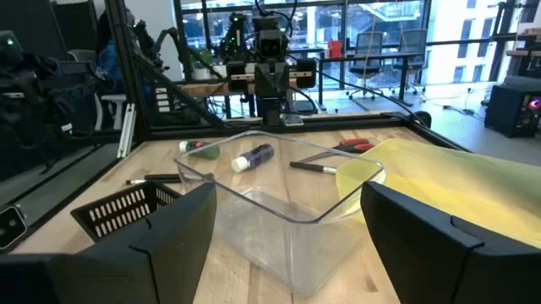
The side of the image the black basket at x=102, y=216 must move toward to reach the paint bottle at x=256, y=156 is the right.
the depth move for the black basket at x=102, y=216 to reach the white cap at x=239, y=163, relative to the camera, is farther
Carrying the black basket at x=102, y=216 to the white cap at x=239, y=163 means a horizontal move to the right in the frame.
